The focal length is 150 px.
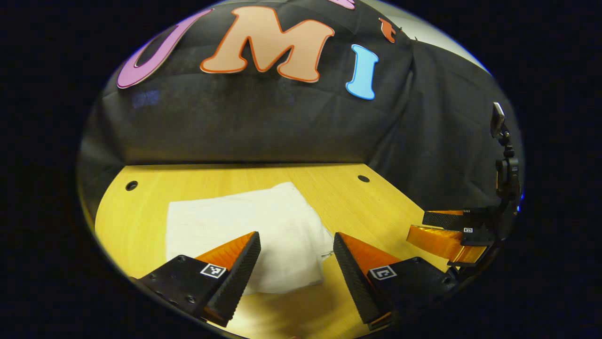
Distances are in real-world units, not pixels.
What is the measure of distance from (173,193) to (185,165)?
0.441 ft

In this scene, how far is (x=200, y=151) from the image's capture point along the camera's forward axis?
326 millimetres

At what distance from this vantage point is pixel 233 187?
0.31 metres

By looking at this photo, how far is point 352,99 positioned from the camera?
1.269ft

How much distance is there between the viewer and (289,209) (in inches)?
10.45

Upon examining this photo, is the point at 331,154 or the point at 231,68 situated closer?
the point at 231,68

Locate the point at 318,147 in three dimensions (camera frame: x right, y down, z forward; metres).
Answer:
(0.059, -0.090, 0.462)

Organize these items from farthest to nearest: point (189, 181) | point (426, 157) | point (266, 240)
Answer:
point (426, 157) → point (189, 181) → point (266, 240)

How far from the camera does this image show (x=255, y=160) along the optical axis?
412mm

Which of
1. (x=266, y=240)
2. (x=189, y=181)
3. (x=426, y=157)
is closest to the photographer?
(x=266, y=240)

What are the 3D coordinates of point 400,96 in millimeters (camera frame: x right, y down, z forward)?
(410, -348, 434)

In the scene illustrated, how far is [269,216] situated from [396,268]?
8.42 inches

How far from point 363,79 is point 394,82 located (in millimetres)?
167

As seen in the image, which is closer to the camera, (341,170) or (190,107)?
(190,107)

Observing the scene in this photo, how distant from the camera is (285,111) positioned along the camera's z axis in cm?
35.1

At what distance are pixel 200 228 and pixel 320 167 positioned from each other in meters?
0.41

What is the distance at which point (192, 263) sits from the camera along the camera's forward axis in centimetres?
6.2

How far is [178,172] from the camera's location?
305mm

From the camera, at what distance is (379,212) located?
1.114ft

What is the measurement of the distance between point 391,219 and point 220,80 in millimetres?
557

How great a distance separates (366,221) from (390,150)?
18.49 inches

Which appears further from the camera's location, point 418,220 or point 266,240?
point 418,220

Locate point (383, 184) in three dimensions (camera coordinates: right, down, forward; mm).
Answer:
(302, 51, 482)
